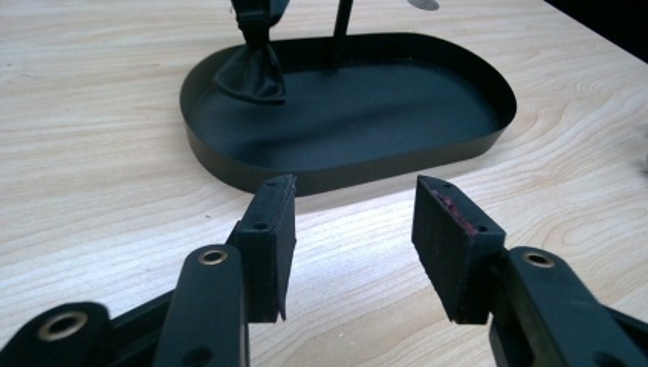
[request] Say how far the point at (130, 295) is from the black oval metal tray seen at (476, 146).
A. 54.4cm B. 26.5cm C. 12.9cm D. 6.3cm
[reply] B
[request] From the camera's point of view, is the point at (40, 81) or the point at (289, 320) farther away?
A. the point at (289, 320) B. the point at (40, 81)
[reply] B
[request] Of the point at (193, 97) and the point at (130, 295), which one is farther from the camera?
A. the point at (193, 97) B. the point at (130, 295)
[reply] A
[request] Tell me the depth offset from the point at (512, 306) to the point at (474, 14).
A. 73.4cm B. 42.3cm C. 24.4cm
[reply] B
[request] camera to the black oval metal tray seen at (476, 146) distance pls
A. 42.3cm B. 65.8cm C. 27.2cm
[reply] C
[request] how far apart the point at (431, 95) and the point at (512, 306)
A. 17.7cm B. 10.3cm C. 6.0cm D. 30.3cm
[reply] D
